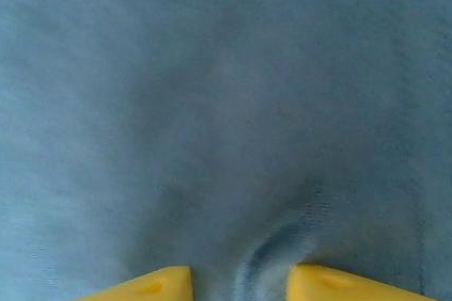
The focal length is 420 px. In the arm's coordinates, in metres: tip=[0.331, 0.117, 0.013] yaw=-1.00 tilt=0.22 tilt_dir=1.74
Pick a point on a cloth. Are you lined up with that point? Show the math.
Cloth: at (233, 75)
Going straight down, the gripper lands at: (243, 284)
Gap right in the picture: about -0.001 m
Gap up in the picture: about 0.048 m
Picture right, in the arm's axes = (cos(yaw), sin(yaw)) = (cos(-1.00), sin(-1.00)) = (0.540, -0.841)
Picture up, in the arm's axes = (-sin(yaw), cos(yaw)) = (0.841, 0.540)
Move = gap right * picture right + gap up * picture up = -0.001 * (0.540, -0.841) + 0.048 * (0.841, 0.540) = (0.040, 0.027) m
New position = tip + move = (0.331, 0.117) + (0.040, 0.027) = (0.371, 0.144) m
Length of the move = sqrt(0.040^2 + 0.027^2) = 0.048 m
Lined up (within 0.02 m)? 0.048 >= 0.02, so no
